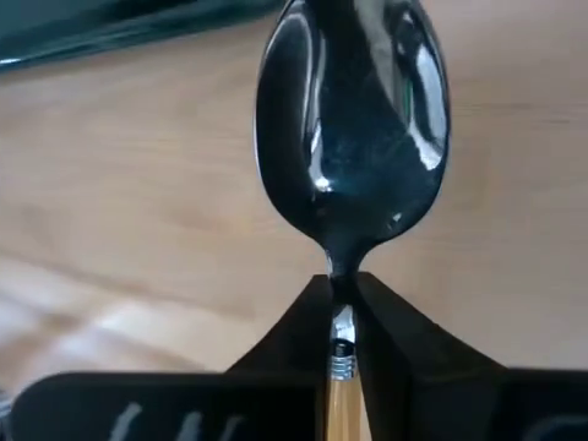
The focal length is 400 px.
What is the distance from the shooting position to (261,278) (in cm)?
20.0

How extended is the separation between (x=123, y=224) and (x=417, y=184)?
0.210m

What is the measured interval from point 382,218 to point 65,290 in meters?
0.331

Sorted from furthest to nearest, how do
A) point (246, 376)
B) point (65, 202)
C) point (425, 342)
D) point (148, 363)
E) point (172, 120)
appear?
1. point (148, 363)
2. point (65, 202)
3. point (172, 120)
4. point (425, 342)
5. point (246, 376)

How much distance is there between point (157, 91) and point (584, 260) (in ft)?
0.606

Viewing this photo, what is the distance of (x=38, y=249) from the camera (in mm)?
334

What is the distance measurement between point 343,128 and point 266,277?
0.121 metres

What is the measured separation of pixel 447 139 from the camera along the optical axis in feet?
0.301

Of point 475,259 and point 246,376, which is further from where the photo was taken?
point 475,259

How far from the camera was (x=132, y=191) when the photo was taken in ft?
0.761

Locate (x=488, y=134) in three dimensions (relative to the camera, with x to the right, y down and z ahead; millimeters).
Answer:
(59, -26, 120)

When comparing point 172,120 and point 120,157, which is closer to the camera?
point 172,120

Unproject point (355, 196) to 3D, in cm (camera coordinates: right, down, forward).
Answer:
(1.5, -0.6, 9.4)

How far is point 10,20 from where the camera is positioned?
22.6 centimetres

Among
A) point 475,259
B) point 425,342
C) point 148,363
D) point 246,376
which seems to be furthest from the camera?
point 148,363

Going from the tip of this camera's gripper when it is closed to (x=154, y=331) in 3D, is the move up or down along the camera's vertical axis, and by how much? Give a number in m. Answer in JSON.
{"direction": "down", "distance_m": 0.059}

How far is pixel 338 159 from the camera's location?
92mm

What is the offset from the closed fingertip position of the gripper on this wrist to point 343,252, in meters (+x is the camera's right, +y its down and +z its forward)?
(0.001, -0.011, -0.012)

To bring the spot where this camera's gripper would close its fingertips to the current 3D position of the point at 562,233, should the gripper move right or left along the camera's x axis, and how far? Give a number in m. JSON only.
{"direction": "right", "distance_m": 0.070}

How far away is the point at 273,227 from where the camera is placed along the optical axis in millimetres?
183

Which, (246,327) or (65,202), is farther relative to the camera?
(65,202)

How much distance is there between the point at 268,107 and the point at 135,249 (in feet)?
0.630

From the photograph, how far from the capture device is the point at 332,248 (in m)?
0.097

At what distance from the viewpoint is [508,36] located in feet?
0.355

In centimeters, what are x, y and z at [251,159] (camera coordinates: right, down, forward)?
(-1.9, -2.7, 17.4)

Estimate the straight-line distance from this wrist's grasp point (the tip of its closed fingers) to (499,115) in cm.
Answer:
7.1

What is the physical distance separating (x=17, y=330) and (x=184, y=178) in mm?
389
